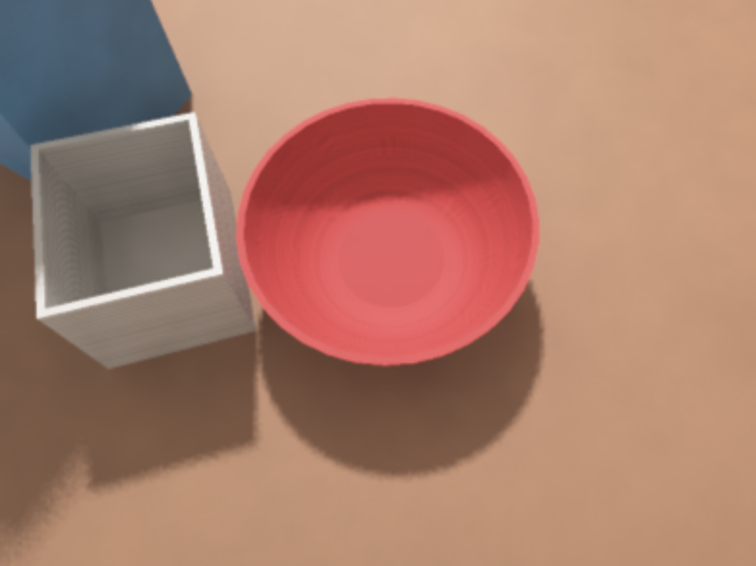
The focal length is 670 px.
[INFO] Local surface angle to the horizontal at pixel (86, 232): 90 degrees
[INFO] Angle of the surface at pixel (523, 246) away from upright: 20 degrees
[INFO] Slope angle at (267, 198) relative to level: 69 degrees
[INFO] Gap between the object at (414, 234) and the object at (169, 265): 0.4 centimetres
